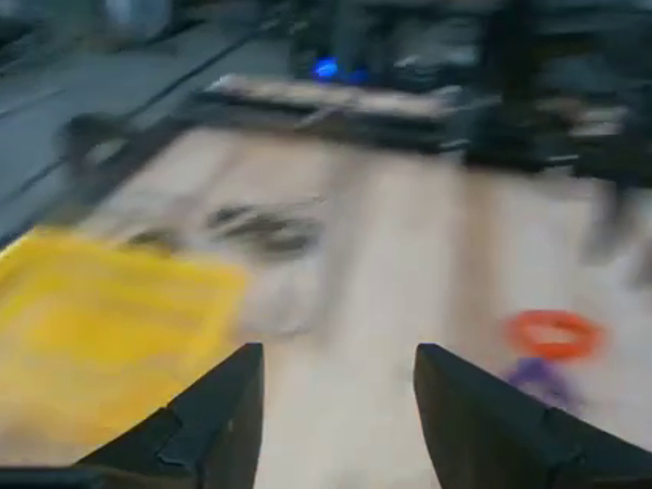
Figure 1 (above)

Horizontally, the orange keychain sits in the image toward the right.
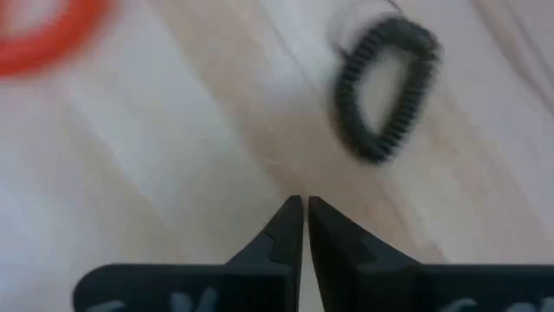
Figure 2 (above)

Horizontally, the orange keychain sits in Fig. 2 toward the left.
